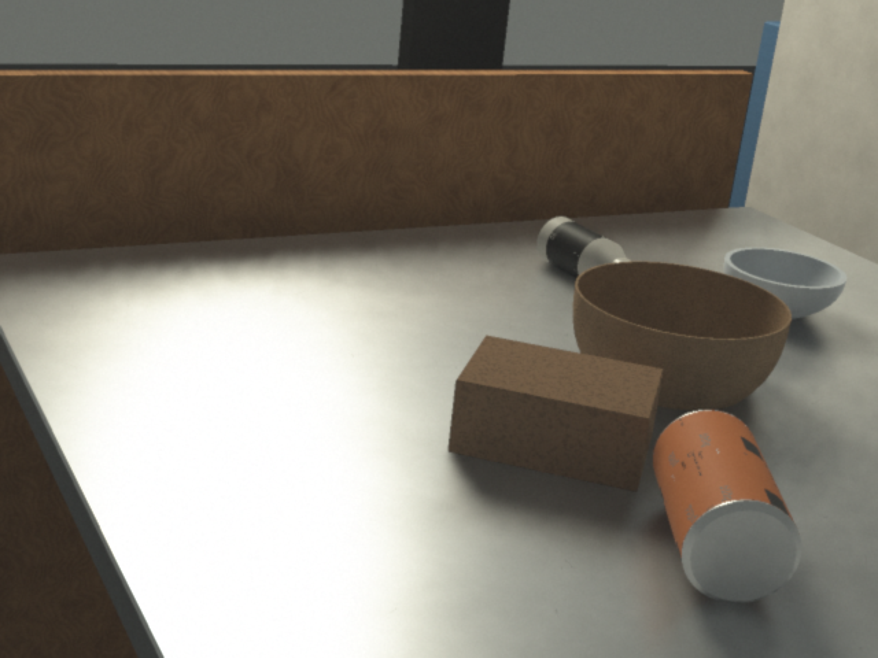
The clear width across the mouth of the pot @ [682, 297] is 16 cm.
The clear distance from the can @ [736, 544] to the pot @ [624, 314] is 12 cm.
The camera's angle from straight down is 68 deg.
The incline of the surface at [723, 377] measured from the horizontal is 78 deg.
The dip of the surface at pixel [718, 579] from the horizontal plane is 90 deg.
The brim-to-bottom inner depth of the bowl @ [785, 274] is 4 cm.
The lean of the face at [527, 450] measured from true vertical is 0 deg.
